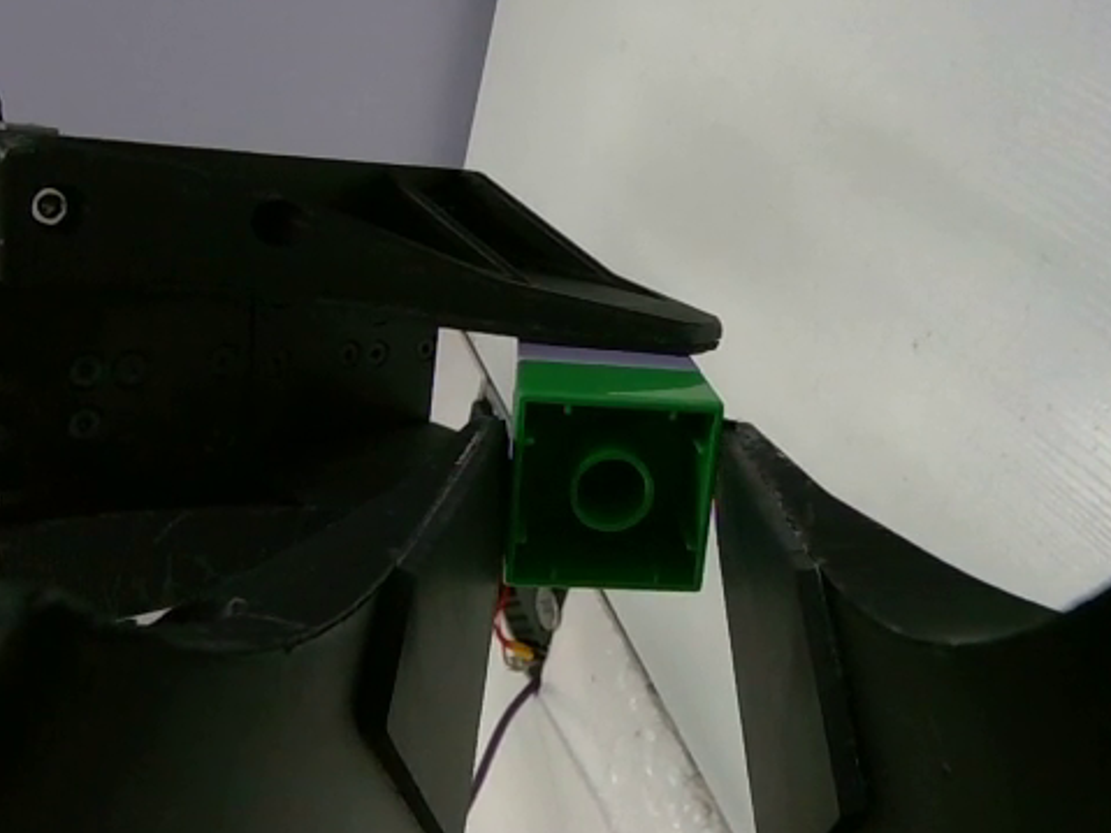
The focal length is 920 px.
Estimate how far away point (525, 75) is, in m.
0.67
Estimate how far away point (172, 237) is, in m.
0.15
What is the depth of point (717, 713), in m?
0.45
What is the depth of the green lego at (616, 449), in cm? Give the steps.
Actual size ≈ 3.8 cm
Edge pixels: (608, 586), (622, 354)
Size in the image = sqrt((622 - 608)^2 + (586 - 354)^2) = 232 px
Distance = focal length * actual size / size in the image = 920 * 3.8 / 232 = 15.1 cm
